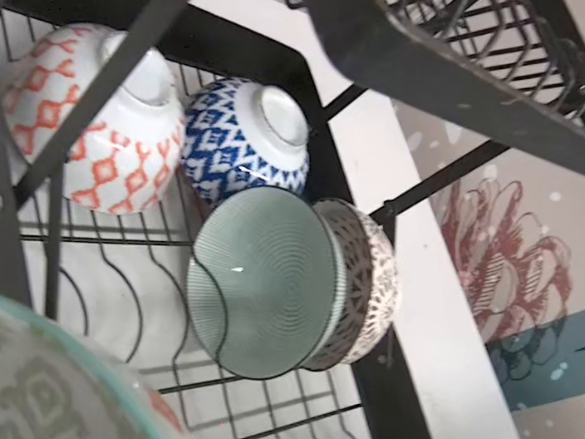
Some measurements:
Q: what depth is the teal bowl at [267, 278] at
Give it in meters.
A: 0.373m
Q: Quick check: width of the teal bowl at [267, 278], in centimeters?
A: 11.4cm
